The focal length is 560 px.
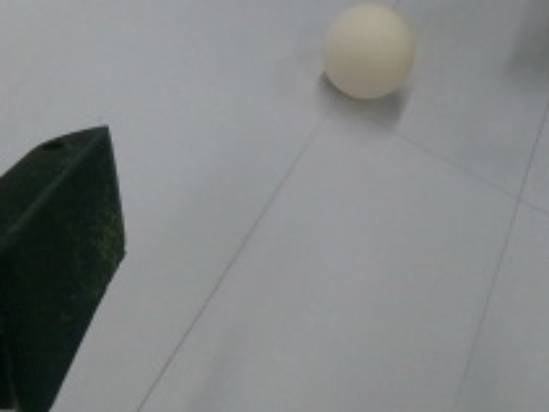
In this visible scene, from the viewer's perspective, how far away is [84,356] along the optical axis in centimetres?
17.6

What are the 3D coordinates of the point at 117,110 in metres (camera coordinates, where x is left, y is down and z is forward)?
(0.062, -0.038, 0.228)

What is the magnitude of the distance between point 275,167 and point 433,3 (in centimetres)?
15.0

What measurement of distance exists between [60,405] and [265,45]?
174mm

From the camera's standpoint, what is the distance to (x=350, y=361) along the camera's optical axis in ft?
0.63

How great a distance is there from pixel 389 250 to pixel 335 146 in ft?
0.17

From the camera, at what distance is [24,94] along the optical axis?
0.22 m

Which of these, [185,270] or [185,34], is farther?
[185,34]

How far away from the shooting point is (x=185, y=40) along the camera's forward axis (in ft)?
0.84

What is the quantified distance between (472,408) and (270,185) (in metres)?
0.11

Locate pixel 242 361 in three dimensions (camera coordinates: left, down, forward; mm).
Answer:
(10, 51, 185)

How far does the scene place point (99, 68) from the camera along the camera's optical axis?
23.8 cm

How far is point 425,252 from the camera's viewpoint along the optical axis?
0.22 metres

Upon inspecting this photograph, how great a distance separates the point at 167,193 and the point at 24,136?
57 mm

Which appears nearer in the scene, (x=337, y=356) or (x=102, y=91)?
(x=337, y=356)

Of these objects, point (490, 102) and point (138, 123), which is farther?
point (490, 102)

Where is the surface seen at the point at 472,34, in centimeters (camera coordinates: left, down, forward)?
(-10.7, -9.2, 29.7)

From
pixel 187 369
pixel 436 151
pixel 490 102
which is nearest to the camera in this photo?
pixel 187 369

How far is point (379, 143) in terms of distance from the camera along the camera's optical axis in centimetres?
24.4

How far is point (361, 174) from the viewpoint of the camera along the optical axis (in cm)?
23.3

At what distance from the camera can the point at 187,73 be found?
24.5cm

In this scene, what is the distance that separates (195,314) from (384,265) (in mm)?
74

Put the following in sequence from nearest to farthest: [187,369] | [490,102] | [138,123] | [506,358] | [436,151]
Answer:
[187,369] < [506,358] < [138,123] < [436,151] < [490,102]
